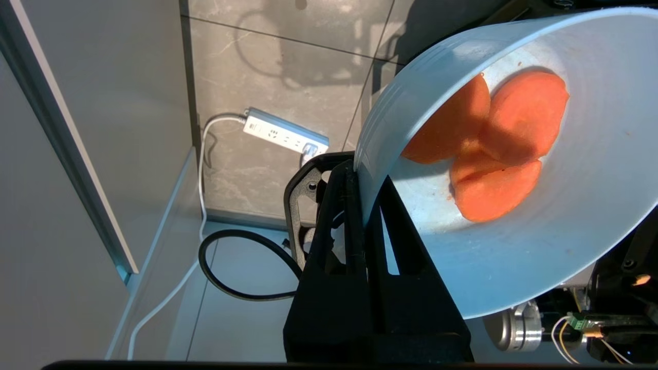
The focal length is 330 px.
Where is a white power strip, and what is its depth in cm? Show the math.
Position in the image: (285, 136)
Edges: (246, 119), (327, 149)
Span in the image = sqrt((327 - 246)**2 + (149 - 119)**2) = 86 px
Actual span ~ 20.8 cm
Depth = focal length * actual span / span in the image = 330 * 20.8 / 86 = 79.8 cm
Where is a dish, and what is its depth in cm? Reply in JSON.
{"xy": [514, 267], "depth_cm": 15.1}
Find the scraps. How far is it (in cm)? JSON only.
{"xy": [493, 143], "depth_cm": 13.3}
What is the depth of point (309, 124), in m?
0.821
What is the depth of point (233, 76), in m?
0.726
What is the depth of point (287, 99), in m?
0.769
